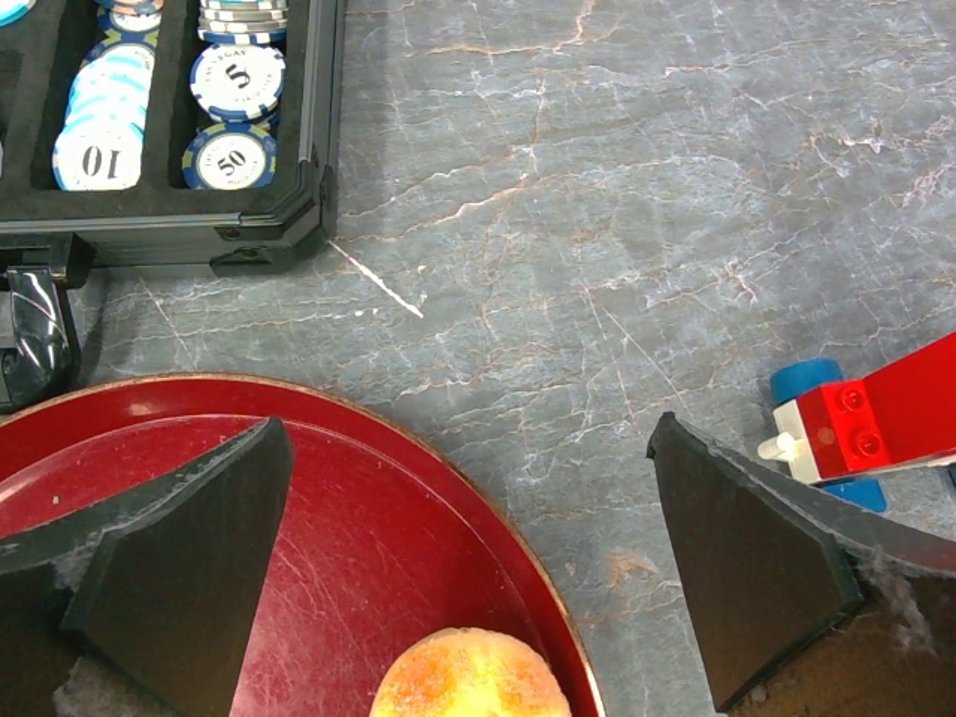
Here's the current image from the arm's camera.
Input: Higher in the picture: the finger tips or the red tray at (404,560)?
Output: In the picture, the finger tips appear higher than the red tray at (404,560).
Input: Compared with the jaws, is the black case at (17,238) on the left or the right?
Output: From what I can see, left.
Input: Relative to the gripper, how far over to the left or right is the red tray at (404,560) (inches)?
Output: About 1.1 inches left, I think.
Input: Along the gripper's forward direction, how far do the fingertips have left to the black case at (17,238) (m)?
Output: That'd be 0.105 metres.
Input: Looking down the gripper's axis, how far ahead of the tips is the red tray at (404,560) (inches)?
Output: It's 0.6 inches.
